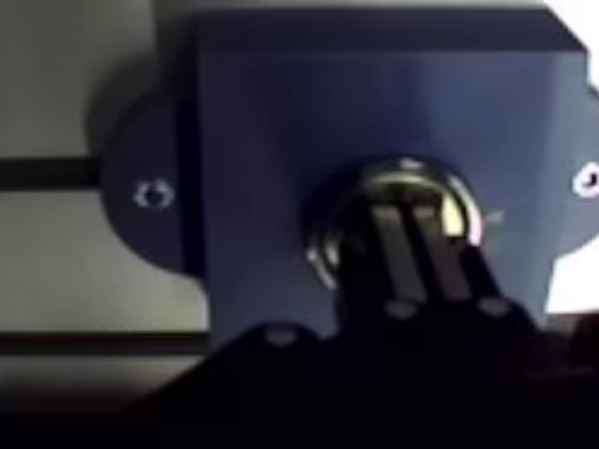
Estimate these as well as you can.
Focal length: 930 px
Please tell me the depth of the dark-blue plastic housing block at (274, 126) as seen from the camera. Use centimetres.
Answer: 17.2
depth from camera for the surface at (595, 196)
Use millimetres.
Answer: 204
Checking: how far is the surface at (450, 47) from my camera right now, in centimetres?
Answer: 17.0
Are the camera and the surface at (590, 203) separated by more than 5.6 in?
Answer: yes
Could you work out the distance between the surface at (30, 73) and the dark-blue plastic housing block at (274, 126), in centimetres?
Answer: 5.6
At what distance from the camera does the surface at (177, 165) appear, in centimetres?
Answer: 19.1
